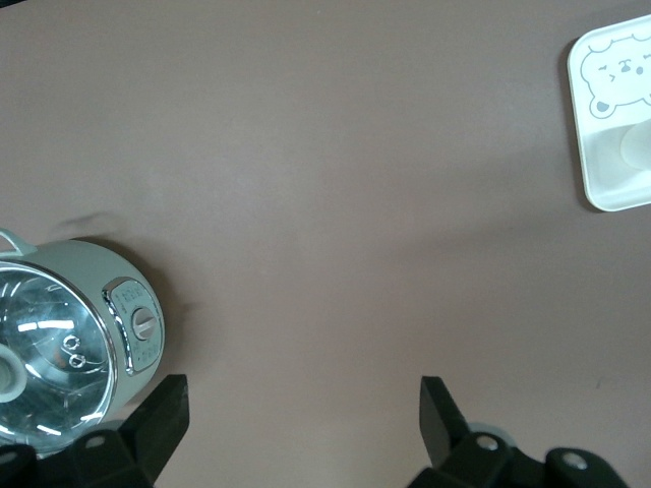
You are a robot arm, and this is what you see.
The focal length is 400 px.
depth from camera for the surface at column 31, row 163
Give it in centimetres. Tell me briefly.
=> Somewhere near 55.1 centimetres.
The surface at column 631, row 460 closer than 130 centimetres to the lens? True or false?
=> true
Distance from camera to the surface at column 92, row 166: does it exceed 90 centimetres? True or false?
=> false
How far away from the viewer does the surface at column 469, row 134 sit (centimetres)? Tell me briefly.
=> Close to 50.6 centimetres.
